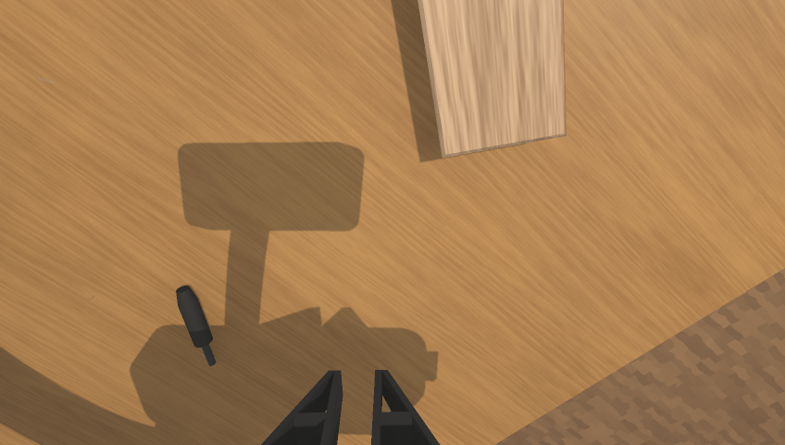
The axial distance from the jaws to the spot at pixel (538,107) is 0.034 meters.
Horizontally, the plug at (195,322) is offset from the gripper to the left.
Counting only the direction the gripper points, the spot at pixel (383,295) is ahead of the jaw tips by 0.059 meters.
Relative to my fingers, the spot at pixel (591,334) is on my right.
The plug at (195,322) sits 0.175 meters from the camera.
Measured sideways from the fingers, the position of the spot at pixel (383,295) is 0.006 meters right.
